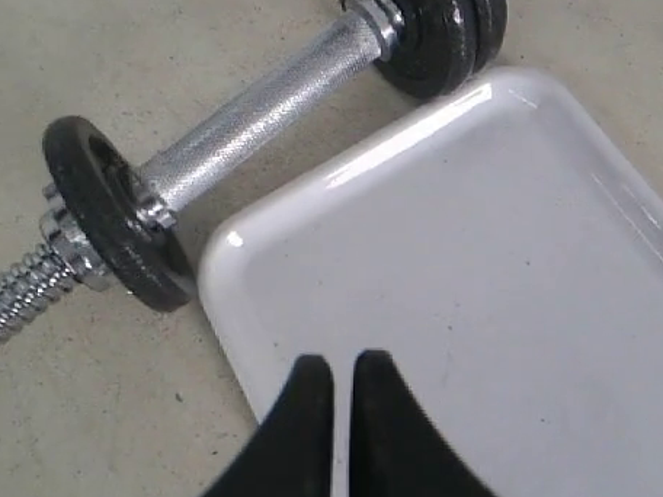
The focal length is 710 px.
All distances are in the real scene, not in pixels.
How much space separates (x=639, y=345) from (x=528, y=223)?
6.9 cm

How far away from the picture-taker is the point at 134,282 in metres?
0.271

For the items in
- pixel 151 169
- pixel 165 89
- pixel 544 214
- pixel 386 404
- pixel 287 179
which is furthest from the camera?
pixel 165 89

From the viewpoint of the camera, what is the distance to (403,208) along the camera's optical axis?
33.7 centimetres

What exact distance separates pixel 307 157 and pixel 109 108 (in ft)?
0.376

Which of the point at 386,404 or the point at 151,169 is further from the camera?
the point at 151,169

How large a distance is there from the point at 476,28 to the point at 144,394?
21.7 centimetres

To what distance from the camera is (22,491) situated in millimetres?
324

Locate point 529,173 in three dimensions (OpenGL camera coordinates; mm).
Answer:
(93, 35, -333)

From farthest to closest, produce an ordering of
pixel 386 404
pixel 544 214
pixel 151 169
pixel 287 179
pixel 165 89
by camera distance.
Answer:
pixel 165 89, pixel 287 179, pixel 544 214, pixel 151 169, pixel 386 404

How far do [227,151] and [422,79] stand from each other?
0.100 metres

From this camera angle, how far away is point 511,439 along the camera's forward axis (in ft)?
0.973

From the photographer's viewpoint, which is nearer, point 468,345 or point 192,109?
point 468,345

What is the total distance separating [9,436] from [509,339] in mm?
227

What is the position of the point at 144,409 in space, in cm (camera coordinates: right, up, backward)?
(-8.3, -7.1, -32.7)

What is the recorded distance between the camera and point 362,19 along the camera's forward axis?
311 mm

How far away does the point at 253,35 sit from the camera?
386 mm

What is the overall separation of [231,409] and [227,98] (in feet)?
0.524

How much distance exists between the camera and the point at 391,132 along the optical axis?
0.343 metres

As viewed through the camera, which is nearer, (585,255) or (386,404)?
(386,404)

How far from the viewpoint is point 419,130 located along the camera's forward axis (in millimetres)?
345

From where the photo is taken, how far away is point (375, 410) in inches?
3.77

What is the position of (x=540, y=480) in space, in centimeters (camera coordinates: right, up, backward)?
(8.3, -9.2, -29.0)
